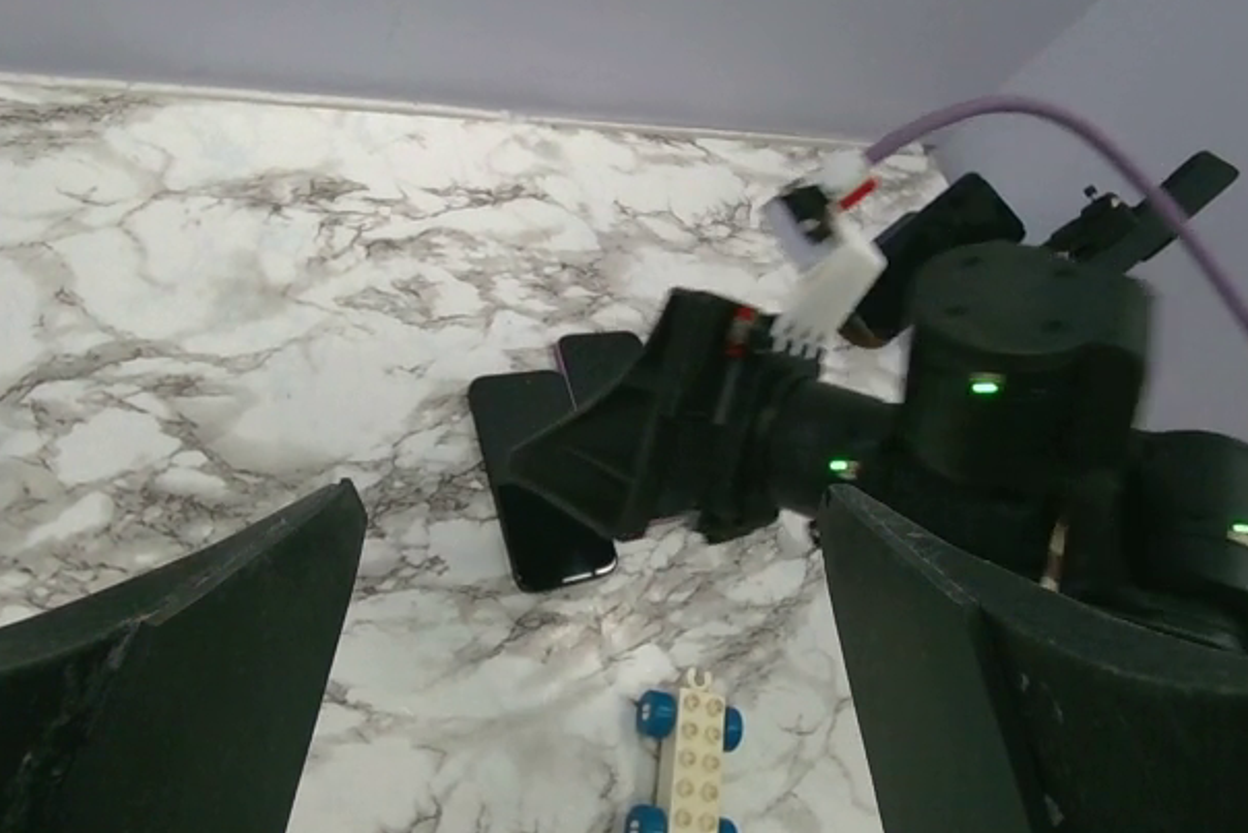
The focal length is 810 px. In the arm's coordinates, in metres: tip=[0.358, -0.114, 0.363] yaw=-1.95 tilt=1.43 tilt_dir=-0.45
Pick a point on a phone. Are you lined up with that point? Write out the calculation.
Phone: at (556, 550)
Spot straight below the gripper: (330, 752)
Offset right in the picture ≈ 0.115 m
Offset up in the picture ≈ 0.124 m
Picture right, in the arm's axes = (cos(yaw), sin(yaw)) = (cos(-1.95), sin(-1.95)) = (-0.370, -0.929)
Picture up, in the arm's axes = (-sin(yaw), cos(yaw)) = (0.929, -0.370)
Move = offset right × picture right + offset up × picture up = 0.115 × (-0.370, -0.929) + 0.124 × (0.929, -0.370) = (0.073, -0.153) m
Target = tip + move = (0.358, -0.114) + (0.073, -0.153) = (0.431, -0.267) m
Distance to move = √(0.073² + (-0.153)²) = 0.170 m
Lined up (within 0.02 m)? 0.170 ≥ 0.02, so no
